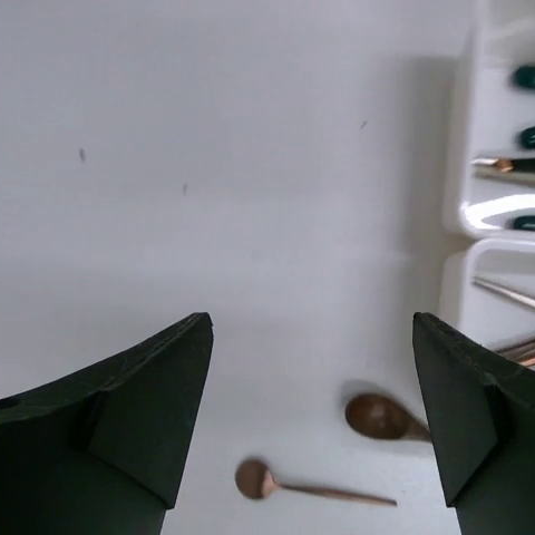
1. How long does the small copper spoon at (373, 415) measure from end to end? Don't use digits.
Five centimetres.
